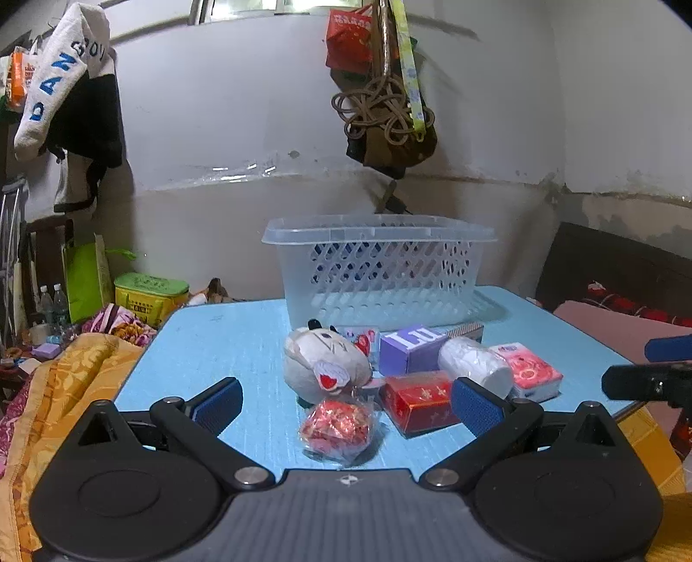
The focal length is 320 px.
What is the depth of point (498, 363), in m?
0.232
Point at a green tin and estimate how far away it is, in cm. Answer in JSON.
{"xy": [149, 294], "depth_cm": 93.9}
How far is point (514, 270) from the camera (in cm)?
129.0
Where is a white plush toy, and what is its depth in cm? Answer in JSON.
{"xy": [325, 363], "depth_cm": 22.7}
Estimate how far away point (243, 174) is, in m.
1.021
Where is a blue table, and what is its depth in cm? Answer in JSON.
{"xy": [234, 346], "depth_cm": 35.8}
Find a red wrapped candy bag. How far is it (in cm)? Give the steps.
Location: (340, 426)
Opposite edges: (306, 418), (373, 441)
Size in pixels = sqrt((373 - 306)**2 + (441 - 418)**2) = 71 px
True size ~ 4.7 cm
Distance = focal length * true size / size in pixels = 320 * 4.7 / 71 = 21.2 cm
